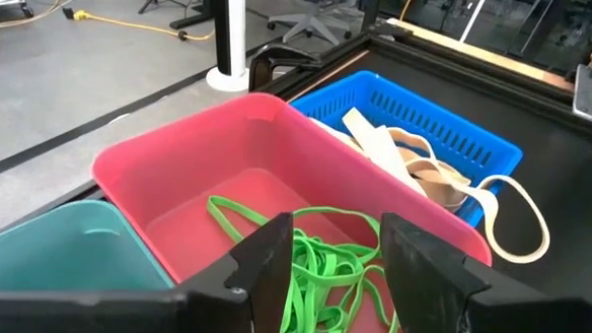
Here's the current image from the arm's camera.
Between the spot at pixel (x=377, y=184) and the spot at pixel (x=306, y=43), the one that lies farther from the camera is the spot at pixel (x=306, y=43).
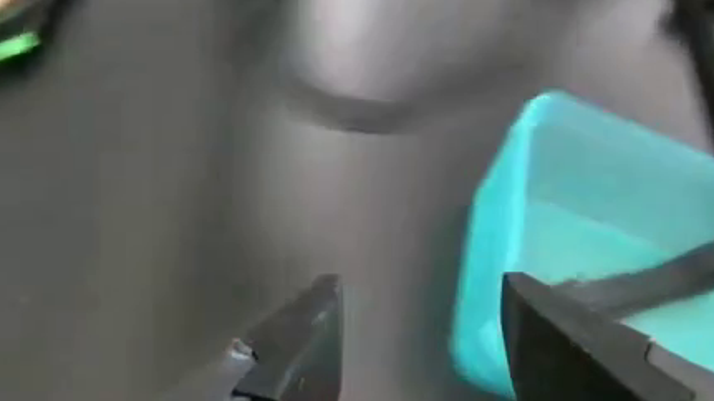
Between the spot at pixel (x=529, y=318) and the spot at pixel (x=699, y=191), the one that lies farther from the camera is the spot at pixel (x=699, y=191).
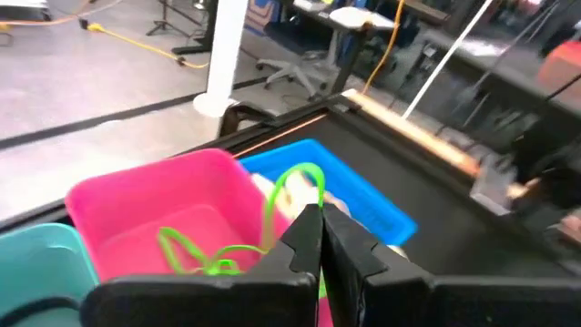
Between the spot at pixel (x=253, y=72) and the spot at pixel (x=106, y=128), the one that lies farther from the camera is the spot at pixel (x=253, y=72).
